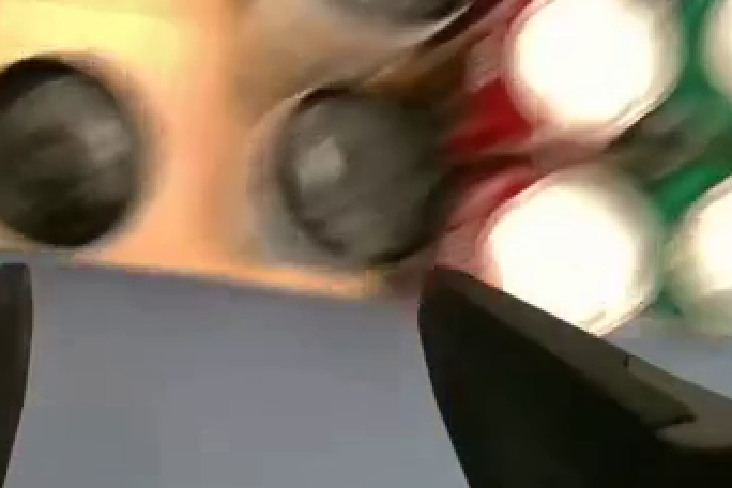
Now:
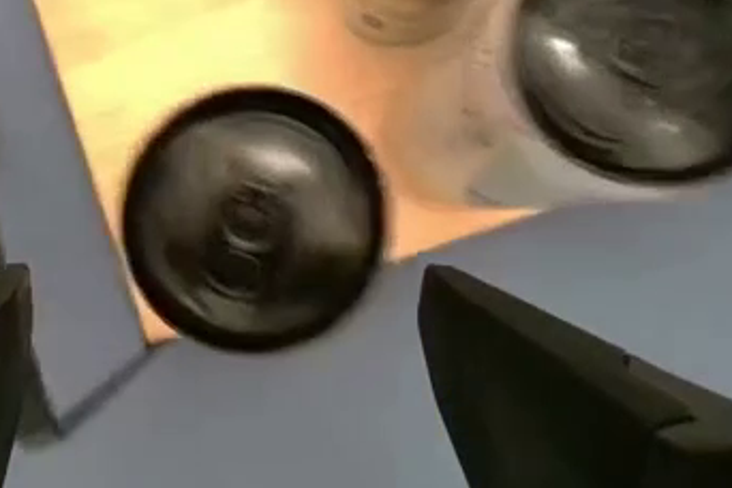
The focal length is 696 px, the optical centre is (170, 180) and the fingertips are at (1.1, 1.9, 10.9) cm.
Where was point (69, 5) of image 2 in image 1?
out of view
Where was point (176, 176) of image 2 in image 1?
[29, 103]
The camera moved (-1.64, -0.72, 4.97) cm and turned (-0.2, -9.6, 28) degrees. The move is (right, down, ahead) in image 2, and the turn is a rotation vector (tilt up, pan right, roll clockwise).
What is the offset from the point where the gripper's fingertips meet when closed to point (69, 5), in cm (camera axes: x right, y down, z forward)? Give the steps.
In image 1: out of view, so can't triangulate
Depth ≈ 30.9 cm
Right of the camera = (x - centre x) * depth / focal length = (69 - 170) * 30.9 / 696 = -4.5 cm
Down from the camera = (y - centre y) * depth / focal length = (5 - 180) * 30.9 / 696 = -7.8 cm
From the fingertips = (right, down, depth) - fingertips = (-4.5, -7.8, 30.9) - (1.1, 1.9, 10.9) = (-5.6, -9.7, 20.0) cm
Between the fingers? no
